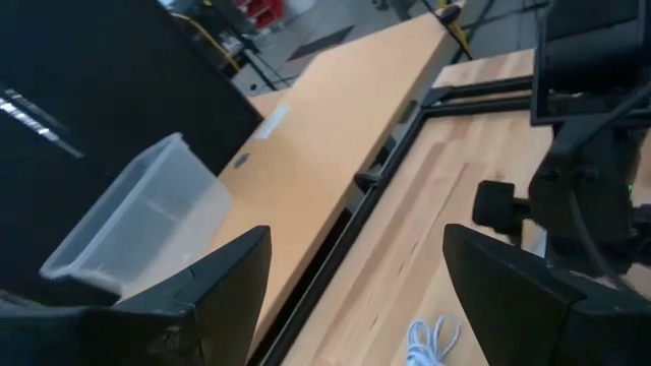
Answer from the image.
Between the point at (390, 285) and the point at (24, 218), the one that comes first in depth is the point at (390, 285).
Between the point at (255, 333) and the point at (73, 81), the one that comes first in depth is the point at (255, 333).
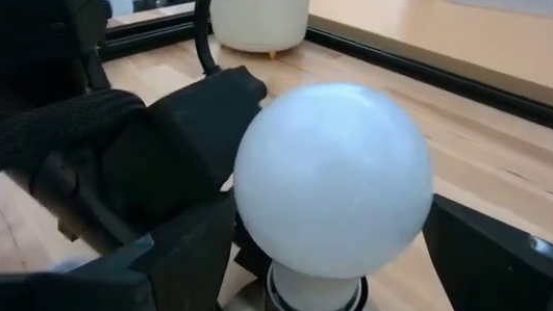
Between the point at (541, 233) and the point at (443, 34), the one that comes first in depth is the point at (541, 233).
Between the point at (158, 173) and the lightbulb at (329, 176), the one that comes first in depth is the lightbulb at (329, 176).
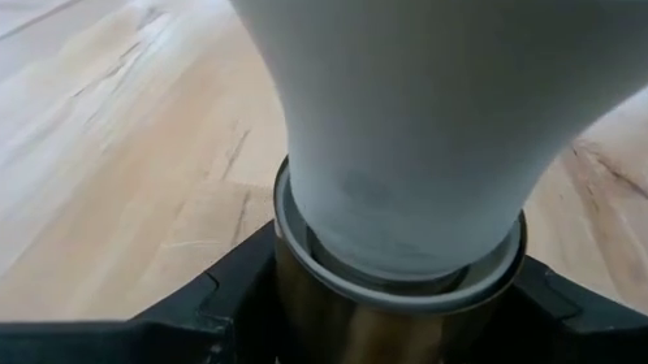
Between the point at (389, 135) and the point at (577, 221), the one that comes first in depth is the point at (389, 135).
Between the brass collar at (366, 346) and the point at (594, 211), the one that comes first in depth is the brass collar at (366, 346).
